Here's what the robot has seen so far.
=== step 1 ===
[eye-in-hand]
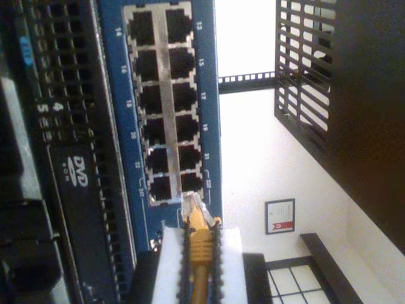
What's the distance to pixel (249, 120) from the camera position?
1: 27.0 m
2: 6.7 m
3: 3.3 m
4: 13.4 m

3: 3.3 m

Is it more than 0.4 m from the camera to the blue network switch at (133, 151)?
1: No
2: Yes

1: No

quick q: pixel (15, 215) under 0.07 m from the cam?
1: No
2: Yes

1: No

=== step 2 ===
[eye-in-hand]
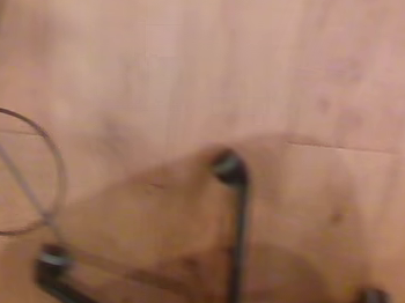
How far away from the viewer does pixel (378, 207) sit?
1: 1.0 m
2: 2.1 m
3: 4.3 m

1: 1.0 m

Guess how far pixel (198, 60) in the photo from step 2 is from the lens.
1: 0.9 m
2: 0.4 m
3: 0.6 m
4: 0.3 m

1: 0.9 m

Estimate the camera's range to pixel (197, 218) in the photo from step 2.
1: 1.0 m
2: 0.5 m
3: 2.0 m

1: 1.0 m

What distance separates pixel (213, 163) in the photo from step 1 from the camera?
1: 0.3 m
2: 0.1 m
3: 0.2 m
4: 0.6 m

3: 0.2 m

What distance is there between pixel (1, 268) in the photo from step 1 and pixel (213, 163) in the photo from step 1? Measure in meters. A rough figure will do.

0.1 m

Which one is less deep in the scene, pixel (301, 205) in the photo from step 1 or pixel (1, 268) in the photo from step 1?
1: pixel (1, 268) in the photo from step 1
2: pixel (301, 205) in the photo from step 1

1: pixel (1, 268) in the photo from step 1

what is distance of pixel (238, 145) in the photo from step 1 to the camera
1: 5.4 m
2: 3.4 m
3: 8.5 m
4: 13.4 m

2: 3.4 m

